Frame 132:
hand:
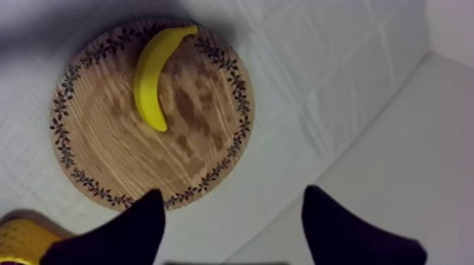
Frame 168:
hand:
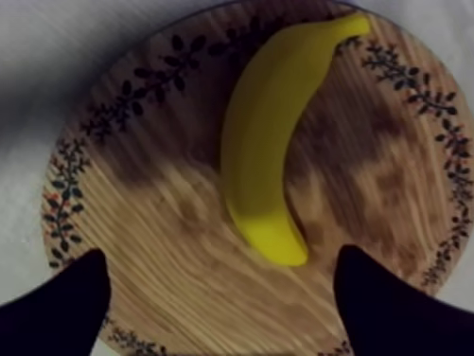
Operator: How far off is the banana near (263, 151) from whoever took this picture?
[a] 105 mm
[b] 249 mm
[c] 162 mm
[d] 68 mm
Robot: [c]
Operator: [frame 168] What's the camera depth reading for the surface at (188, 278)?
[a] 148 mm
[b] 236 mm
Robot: [b]
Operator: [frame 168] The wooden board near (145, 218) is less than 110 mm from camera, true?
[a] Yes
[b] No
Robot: [b]
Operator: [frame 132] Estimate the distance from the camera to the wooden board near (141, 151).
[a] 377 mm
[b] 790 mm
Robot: [a]
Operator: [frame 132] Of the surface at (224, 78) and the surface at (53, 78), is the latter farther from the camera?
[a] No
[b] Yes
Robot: [a]
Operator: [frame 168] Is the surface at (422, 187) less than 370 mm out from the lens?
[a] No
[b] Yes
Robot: [b]
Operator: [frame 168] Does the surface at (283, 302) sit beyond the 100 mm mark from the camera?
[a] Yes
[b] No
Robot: [a]
